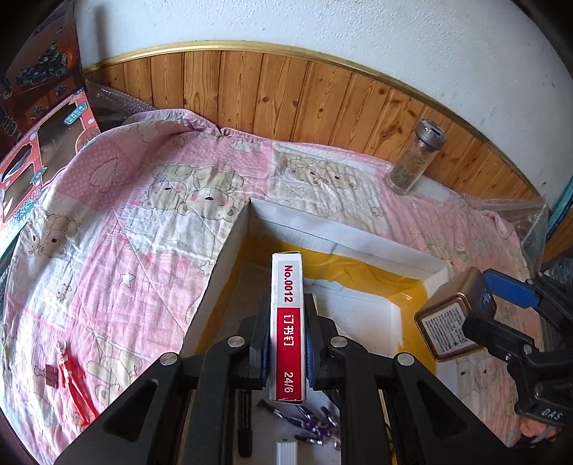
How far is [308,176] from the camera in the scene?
1.399 ft

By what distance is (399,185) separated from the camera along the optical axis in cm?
45.7

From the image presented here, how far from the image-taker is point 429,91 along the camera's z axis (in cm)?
33.0

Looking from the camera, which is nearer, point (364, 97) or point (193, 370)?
point (193, 370)

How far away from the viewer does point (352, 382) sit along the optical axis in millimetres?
58

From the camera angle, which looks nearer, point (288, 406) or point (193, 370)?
point (193, 370)

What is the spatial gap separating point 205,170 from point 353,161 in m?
0.33

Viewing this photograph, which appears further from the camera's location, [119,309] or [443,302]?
[119,309]

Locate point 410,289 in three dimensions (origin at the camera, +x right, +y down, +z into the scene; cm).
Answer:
(15.9, 6.0, 24.5)

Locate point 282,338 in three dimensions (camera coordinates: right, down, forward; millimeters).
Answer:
(-1, 39, 85)

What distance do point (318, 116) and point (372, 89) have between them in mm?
142

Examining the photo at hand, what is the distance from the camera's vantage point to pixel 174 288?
24.9 cm

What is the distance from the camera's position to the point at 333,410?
19.3cm

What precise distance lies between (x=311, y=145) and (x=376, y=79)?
22.3cm

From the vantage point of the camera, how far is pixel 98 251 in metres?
0.25

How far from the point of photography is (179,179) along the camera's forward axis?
1.183 feet

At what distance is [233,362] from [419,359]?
0.23m
